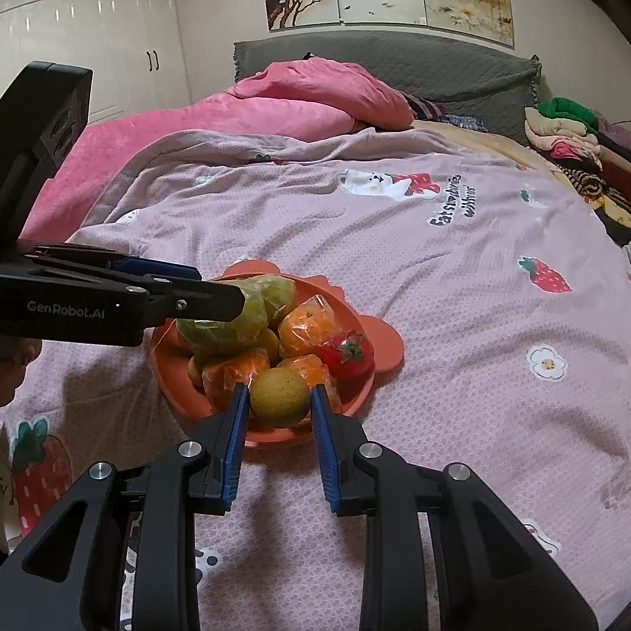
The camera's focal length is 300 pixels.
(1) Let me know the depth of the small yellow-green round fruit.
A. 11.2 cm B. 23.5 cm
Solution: A.
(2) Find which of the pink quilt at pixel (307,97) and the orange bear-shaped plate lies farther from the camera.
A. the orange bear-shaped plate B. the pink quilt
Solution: B.
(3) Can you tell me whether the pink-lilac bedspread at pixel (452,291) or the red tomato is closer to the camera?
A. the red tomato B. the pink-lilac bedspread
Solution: A.
